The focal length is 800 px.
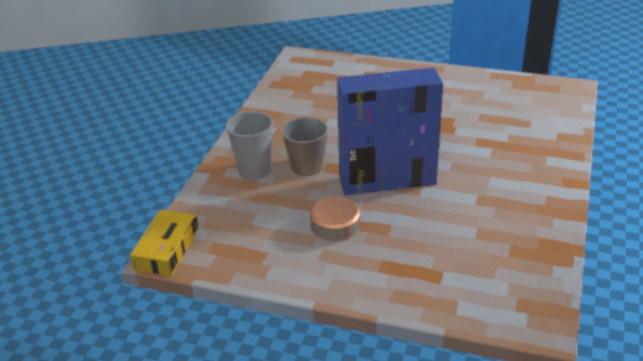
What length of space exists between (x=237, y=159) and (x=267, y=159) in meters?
0.054

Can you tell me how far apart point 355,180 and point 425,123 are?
0.524ft

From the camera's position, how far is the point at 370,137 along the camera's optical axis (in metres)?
1.371

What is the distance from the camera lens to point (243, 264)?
130.0cm

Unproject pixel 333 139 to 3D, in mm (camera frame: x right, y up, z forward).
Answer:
(23, 81, 1586)

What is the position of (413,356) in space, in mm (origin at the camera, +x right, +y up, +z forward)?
(246, -469, 2120)

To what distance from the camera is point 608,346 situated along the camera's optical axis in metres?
2.126

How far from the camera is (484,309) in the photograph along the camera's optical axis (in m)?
1.201

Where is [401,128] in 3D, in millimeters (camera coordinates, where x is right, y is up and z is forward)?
(136, 89, 1370)

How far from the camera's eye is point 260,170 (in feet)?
4.834

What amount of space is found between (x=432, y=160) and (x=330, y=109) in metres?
0.331

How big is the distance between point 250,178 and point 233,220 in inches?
4.62

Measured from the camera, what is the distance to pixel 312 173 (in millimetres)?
1486

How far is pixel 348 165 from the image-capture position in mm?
1400

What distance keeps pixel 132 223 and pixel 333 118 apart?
3.900 ft

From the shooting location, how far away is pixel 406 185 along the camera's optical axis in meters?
1.445

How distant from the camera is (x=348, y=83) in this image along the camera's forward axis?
4.394ft
